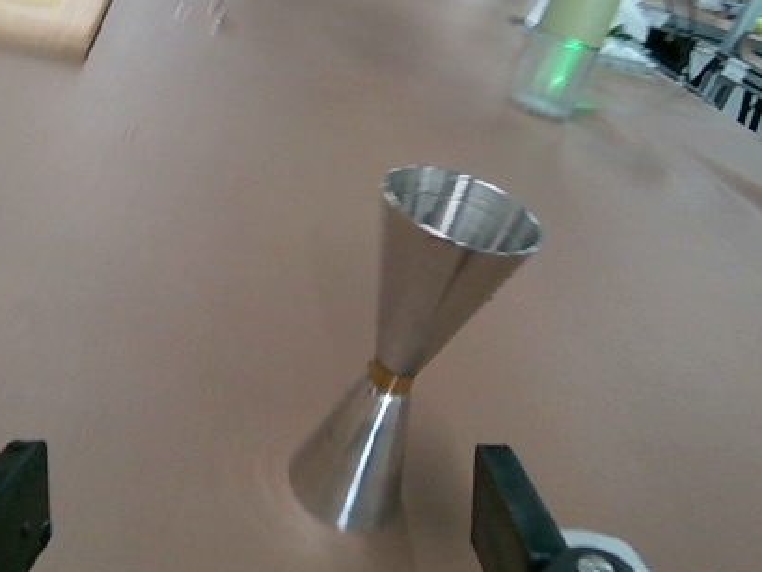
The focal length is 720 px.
Tell me the distance from the viewpoint to the jigger at (479,220). (Unit: mm) No need to be exact.
Answer: 220
Measure the sideways offset of the jigger at (479,220) from the jaws. (Unit: mm) No need to be exact. Use signs: + is right.
Answer: 62
